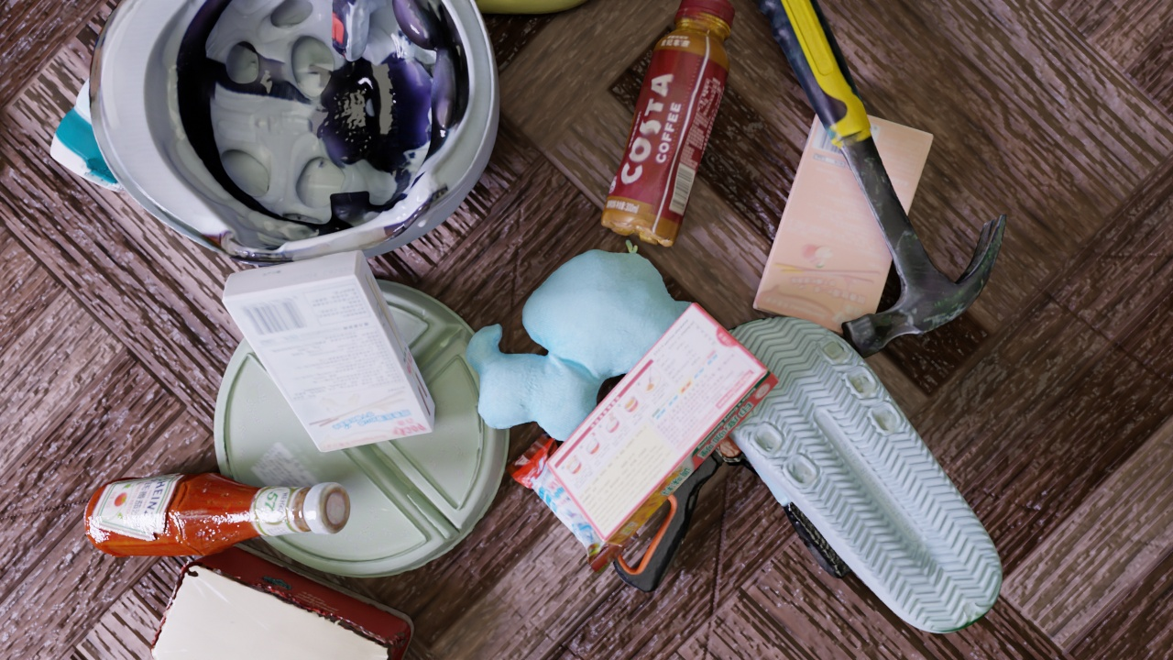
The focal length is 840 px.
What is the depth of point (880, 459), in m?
0.534
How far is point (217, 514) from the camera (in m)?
0.565
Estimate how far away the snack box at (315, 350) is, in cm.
55.3
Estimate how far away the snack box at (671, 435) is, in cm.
56.8
